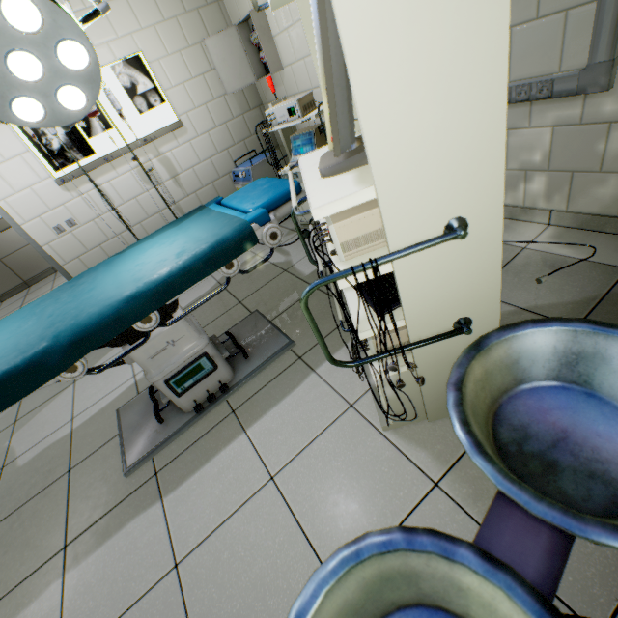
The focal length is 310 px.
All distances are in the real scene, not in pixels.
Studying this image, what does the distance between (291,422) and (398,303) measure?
95cm

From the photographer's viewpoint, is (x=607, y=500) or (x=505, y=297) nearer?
(x=607, y=500)

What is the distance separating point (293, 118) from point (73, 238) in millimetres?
2697

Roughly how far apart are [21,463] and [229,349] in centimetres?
161

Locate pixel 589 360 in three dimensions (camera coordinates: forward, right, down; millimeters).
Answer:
(597, 542, 100)

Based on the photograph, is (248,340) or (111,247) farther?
(111,247)

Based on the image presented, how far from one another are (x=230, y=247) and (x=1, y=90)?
1268mm

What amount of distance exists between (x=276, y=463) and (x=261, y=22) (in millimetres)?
3758

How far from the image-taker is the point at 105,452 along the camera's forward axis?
6.30 ft

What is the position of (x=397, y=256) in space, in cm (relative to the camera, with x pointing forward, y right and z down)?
(75, 21, -13)

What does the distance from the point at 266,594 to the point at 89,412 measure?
189cm

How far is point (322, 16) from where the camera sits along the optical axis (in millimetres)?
550

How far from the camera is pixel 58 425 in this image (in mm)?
2297

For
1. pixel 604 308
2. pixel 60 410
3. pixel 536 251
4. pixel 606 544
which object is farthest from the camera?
pixel 60 410

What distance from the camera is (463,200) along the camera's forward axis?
2.34 ft

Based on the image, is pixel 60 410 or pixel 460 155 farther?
pixel 60 410

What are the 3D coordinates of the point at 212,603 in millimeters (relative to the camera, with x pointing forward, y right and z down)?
(1149, -357, 1094)

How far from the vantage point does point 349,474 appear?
1.32 metres

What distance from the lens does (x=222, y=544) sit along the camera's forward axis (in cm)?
129

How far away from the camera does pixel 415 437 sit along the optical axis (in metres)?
1.33

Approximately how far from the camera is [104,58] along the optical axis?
9.75ft

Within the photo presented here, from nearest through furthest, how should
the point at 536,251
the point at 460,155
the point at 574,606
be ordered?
the point at 460,155, the point at 574,606, the point at 536,251

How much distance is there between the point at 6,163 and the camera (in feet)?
9.43
